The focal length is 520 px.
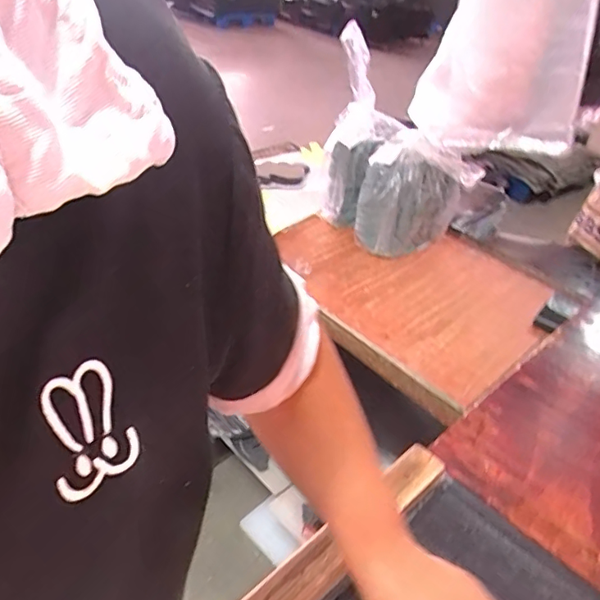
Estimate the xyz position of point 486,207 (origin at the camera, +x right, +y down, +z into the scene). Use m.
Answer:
(0.776, -0.384, 2.180)

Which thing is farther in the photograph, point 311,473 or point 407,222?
point 407,222

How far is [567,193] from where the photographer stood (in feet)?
8.03

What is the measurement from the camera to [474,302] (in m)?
1.09

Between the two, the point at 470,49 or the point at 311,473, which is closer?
the point at 311,473

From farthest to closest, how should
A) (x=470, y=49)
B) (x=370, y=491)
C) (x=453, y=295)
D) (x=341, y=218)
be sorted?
(x=341, y=218) > (x=453, y=295) > (x=470, y=49) > (x=370, y=491)

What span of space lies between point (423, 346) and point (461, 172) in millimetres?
359

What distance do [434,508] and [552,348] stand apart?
302 mm

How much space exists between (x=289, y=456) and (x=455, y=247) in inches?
36.69

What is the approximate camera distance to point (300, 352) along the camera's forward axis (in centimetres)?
35.5

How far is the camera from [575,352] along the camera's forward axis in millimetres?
652

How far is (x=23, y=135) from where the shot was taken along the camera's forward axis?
0.472 ft

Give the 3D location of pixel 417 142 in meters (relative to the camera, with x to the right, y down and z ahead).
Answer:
(0.241, -0.324, 1.075)

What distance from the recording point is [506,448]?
0.52m

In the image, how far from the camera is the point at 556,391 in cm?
58.7

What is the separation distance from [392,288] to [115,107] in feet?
3.17

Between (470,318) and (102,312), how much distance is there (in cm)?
95.5

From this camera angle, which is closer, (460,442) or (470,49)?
(460,442)

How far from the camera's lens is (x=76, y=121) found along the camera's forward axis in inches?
6.39

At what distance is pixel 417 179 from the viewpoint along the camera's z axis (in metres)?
1.07

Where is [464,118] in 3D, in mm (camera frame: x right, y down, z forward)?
(273, -302, 871)

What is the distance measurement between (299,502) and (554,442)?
797mm

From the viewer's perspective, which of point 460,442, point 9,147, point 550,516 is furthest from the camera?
point 460,442
